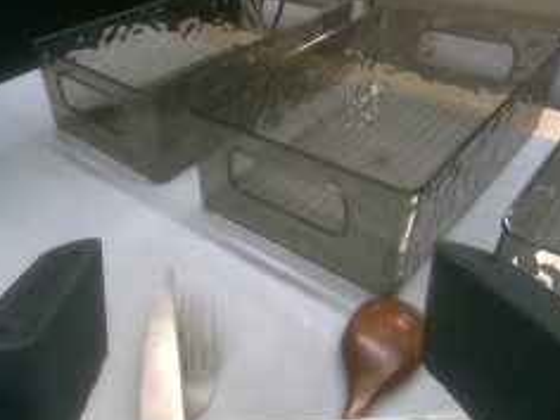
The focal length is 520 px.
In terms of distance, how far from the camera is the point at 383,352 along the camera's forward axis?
0.257m

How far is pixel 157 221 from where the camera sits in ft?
1.163

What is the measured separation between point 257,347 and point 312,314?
3.8 cm

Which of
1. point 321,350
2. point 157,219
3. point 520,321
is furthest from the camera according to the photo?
point 157,219

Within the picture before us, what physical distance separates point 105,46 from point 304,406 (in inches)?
14.76

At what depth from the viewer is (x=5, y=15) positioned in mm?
596

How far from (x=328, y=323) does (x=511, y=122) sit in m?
0.187

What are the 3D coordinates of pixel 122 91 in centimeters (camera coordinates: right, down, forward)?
(-11.0, -8.3, 35.3)

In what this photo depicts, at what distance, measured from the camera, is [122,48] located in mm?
486

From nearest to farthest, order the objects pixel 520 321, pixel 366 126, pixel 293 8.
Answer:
pixel 520 321 < pixel 366 126 < pixel 293 8

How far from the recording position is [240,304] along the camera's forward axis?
0.971ft

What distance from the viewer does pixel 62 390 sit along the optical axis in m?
0.072

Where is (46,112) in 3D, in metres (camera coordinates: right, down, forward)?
(-0.226, -0.094, 0.480)

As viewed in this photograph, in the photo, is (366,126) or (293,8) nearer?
(366,126)

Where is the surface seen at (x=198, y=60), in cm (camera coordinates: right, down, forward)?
(-9.3, -16.6, 57.6)

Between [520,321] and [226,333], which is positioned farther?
[226,333]

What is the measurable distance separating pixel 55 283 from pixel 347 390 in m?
0.206

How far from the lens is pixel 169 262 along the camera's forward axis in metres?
0.323

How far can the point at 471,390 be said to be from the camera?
0.090m

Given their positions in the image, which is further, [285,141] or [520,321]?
[285,141]

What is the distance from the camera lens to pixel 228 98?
350 mm

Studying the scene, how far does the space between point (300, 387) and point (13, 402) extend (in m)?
0.208

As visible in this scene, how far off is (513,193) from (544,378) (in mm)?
339
